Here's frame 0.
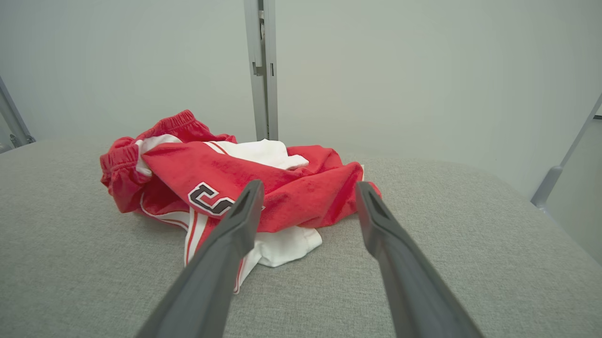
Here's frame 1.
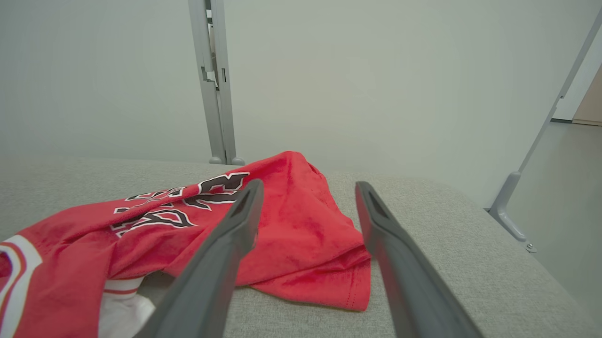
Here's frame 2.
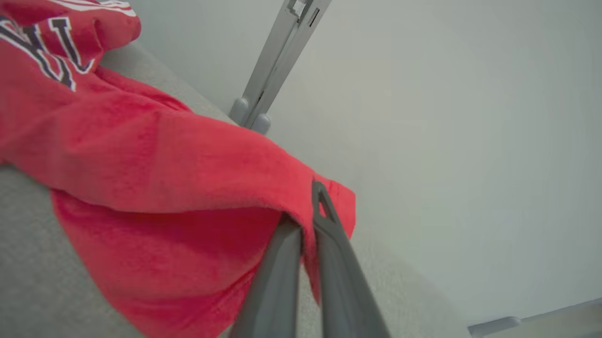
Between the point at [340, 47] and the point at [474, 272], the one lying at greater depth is the point at [474, 272].
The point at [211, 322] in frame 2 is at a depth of 14.1cm.
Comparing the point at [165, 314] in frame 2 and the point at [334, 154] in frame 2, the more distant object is the point at [334, 154] in frame 2.
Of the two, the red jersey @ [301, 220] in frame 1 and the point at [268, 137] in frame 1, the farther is the point at [268, 137] in frame 1.
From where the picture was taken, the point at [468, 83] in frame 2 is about 42.2cm away.
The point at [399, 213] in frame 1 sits 32.7cm from the camera.
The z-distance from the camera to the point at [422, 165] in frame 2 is 52.8cm.
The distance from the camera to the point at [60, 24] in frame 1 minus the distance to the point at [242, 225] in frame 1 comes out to 47.0cm.
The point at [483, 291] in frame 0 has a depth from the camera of 21.4cm.
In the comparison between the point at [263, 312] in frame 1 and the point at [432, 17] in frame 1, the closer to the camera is the point at [263, 312] in frame 1.
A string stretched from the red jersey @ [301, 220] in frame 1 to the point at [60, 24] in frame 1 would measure 80.6cm.
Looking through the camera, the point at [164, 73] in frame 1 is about 62.0cm away.
